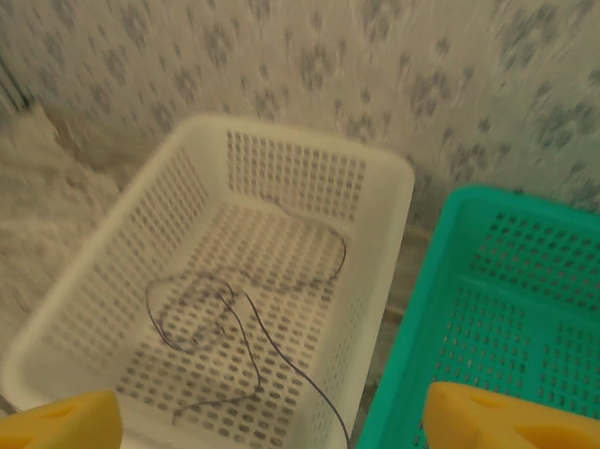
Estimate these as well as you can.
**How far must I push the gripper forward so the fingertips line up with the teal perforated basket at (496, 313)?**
The teal perforated basket at (496, 313): 0.282 m.

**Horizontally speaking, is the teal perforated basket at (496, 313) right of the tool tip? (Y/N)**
Y

